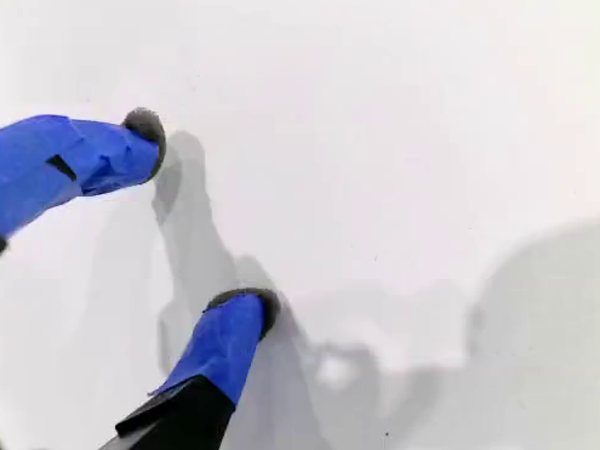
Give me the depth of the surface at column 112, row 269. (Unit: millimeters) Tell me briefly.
180 millimetres or so.

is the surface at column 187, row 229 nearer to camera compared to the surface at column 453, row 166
Nope

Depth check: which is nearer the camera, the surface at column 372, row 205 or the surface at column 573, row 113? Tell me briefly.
The surface at column 573, row 113 sits closer.

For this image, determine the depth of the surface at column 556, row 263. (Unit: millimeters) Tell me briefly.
112 millimetres, roughly.

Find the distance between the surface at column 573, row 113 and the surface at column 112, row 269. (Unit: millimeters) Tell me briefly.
It comes to 141 millimetres.

